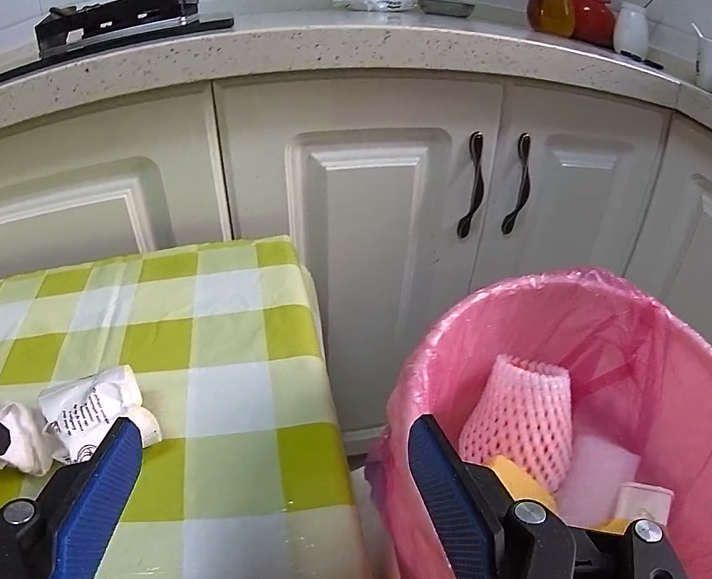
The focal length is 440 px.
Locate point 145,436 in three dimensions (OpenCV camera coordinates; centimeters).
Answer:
(-11.4, 8.2, 21.3)

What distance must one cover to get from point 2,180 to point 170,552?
1.282ft

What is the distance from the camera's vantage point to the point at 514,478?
0.24 metres

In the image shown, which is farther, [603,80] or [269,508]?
[603,80]

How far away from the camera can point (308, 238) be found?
18.68 inches

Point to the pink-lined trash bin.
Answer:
[700,384]

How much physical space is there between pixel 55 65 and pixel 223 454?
362mm

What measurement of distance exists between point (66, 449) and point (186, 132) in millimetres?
295

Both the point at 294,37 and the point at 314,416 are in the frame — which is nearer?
the point at 314,416

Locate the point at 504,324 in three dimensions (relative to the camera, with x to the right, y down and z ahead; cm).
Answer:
(9.9, 2.1, 27.7)

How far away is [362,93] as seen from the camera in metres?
0.39

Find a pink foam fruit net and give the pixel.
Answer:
[522,412]

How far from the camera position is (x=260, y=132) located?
1.272 feet

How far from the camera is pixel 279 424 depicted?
0.26 m

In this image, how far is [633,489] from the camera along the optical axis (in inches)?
9.07

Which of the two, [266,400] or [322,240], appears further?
[322,240]

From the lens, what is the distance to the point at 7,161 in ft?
1.04

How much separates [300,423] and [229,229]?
0.25 m

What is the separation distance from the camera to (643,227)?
58.0 cm
